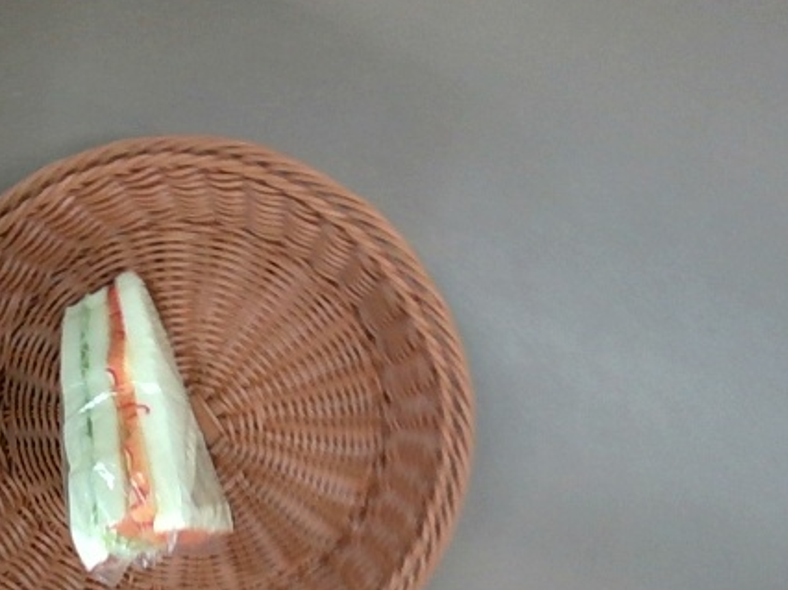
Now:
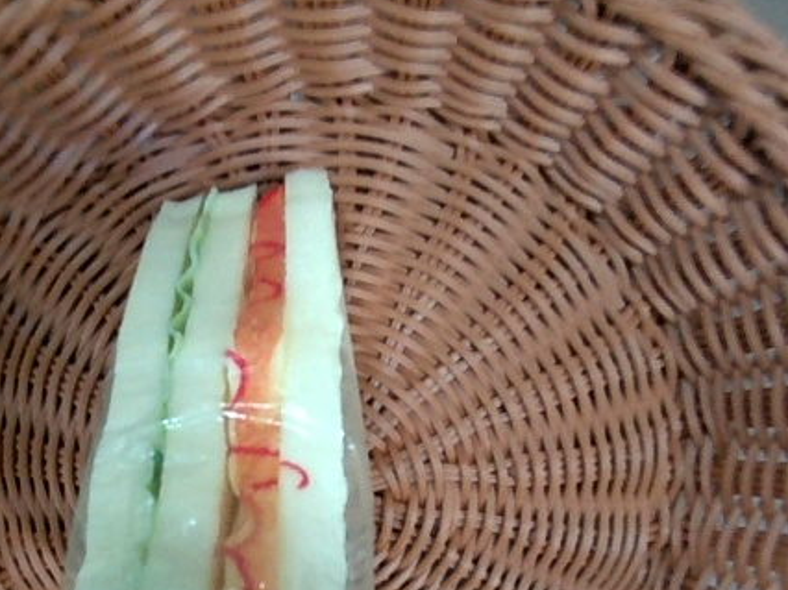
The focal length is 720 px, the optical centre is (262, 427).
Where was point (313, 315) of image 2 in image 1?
[137, 341]
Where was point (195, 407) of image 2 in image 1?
[98, 396]
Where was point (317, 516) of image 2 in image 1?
[154, 422]
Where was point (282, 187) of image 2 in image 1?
[115, 285]
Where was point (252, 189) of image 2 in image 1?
[105, 288]
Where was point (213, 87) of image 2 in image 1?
[72, 245]
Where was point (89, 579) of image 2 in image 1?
[73, 473]
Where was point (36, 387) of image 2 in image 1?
[36, 419]
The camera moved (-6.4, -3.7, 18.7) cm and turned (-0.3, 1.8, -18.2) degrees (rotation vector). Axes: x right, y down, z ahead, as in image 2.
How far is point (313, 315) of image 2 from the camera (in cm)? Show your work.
In image 1: (137, 341)
Lens distortion: small
Corrected for the turn = (137, 341) rotated by (0.3, -1.8, 18.2) degrees = (148, 298)
Parallax in x = 148 − 313 = -165 px
Pixels from centre = 148 − 262 = -114 px
Depth = (focal length × move right − pixels from centre × move ahead) / parallax = (720 × (-6.4) − (-114) × 18.7) / (-165) = (-4608 − (-2131.8)) / (-165) = -2476.2 / (-165) = 15.0 cm
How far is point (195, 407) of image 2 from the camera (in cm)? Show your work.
In image 1: (98, 396)
Lens distortion: small
Corrected for the turn = (98, 396) rotated by (0.3, -1.8, 18.2) degrees = (93, 338)
Parallax in x = 93 − 195 = -102 px
Pixels from centre = 93 − 262 = -169 px
Depth = (focal length × move right − pixels from centre × move ahead) / parallax = (720 × (-6.4) − (-169) × 18.7) / (-102) = (-4608 − (-3160.3)) / (-102) = -1447.7 / (-102) = 14.2 cm
